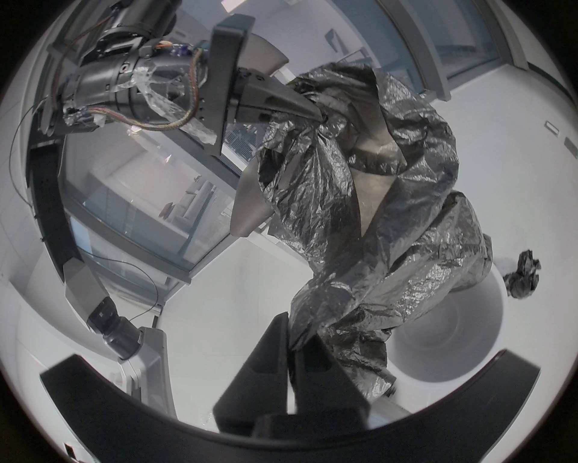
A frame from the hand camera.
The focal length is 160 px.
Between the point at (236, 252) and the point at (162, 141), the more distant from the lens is the point at (236, 252).
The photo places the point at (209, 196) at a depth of 112.5 centimeters.
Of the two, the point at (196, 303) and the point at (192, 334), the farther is the point at (196, 303).
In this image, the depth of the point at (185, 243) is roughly 142.6 centimeters.
